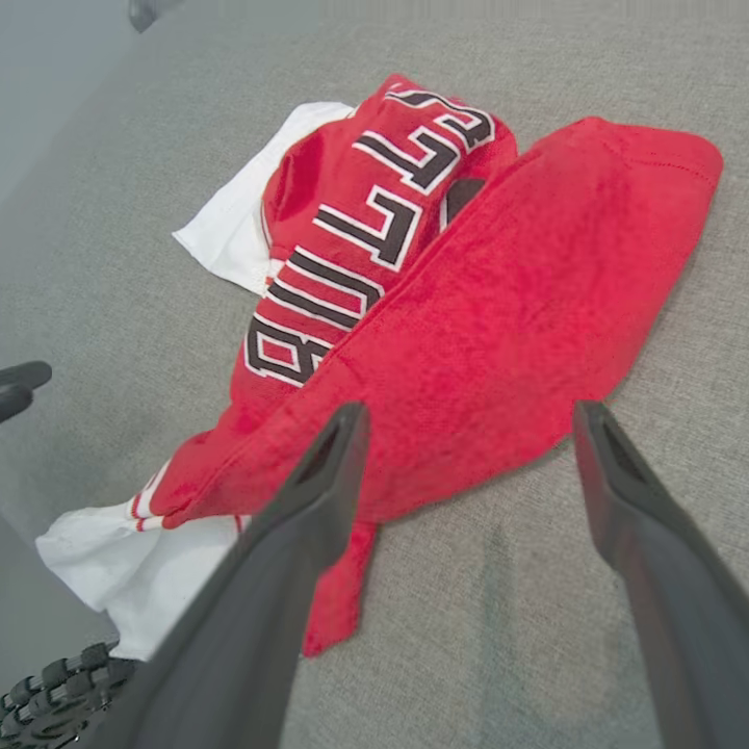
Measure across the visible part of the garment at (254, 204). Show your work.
Actual size ≈ 12.7 cm
Edges: (213, 273), (316, 102)
Size in the image = √((316 - 213)² + (273 - 102)²) = 200 px
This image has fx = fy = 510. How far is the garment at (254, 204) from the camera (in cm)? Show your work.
Depth = focal length · actual size / size in the image = 510 · 12.7 / 200 = 32.4 cm
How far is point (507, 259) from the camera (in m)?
0.193
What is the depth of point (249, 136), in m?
0.356
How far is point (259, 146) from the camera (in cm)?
34.7
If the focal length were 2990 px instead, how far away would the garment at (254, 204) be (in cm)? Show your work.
Depth = focal length · actual size / size in the image = 2990 · 12.7 / 200 = 189.9 cm
